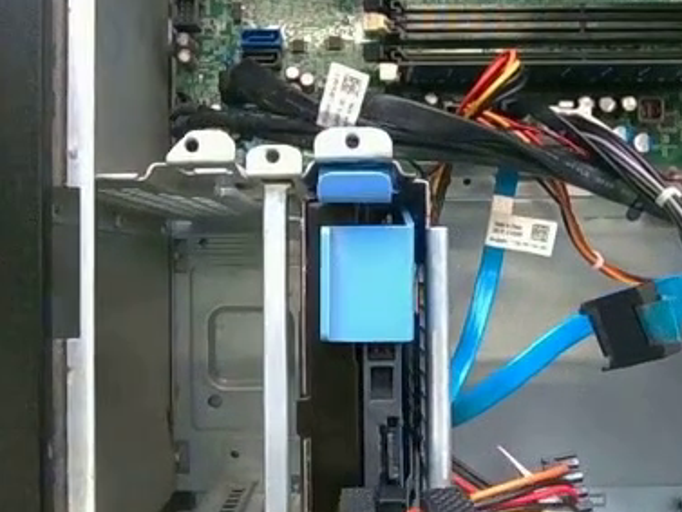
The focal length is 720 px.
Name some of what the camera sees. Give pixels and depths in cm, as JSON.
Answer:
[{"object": "disk", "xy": [368, 279], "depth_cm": 16.1}]

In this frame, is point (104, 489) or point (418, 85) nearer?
point (104, 489)

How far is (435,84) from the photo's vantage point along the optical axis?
0.294m

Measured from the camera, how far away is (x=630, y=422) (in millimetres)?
314

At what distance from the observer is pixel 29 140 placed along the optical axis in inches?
5.77

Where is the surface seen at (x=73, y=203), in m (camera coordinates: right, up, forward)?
(-0.056, 0.011, 0.152)

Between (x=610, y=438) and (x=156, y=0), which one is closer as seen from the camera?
(x=156, y=0)

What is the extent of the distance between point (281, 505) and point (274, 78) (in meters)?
0.141

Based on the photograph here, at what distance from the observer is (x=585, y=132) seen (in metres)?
0.257

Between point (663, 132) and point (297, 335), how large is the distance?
210 mm

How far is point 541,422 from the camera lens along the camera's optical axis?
315 mm

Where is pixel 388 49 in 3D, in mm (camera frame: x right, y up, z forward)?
(19, 84, 290)

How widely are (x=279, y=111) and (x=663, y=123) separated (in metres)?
0.166

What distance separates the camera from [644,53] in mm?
291

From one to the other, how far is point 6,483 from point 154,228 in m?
0.152

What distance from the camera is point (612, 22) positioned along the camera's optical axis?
29.3cm

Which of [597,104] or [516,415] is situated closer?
[597,104]

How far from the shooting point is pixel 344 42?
30.2 centimetres
